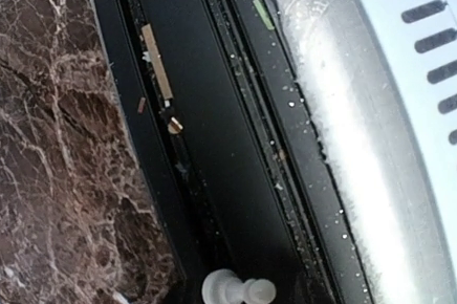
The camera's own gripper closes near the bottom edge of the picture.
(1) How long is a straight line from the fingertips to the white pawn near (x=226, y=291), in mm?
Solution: 17mm
